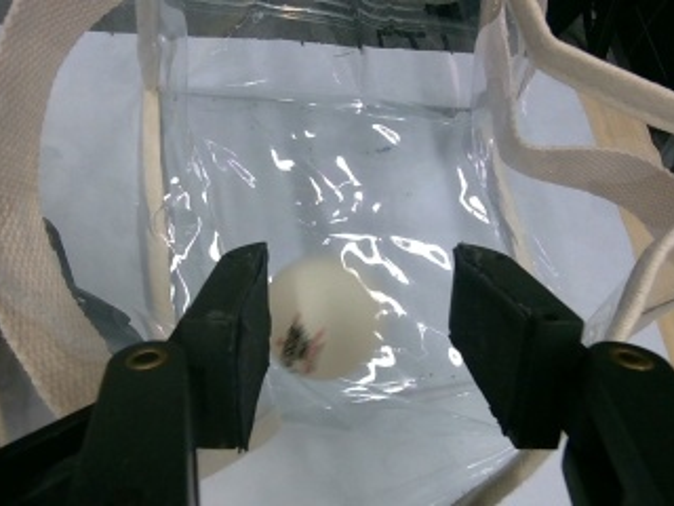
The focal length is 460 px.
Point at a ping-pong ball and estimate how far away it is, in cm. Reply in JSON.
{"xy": [323, 306], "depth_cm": 27.8}
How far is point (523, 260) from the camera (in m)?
0.321
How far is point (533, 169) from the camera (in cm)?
19.3
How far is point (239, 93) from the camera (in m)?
0.307
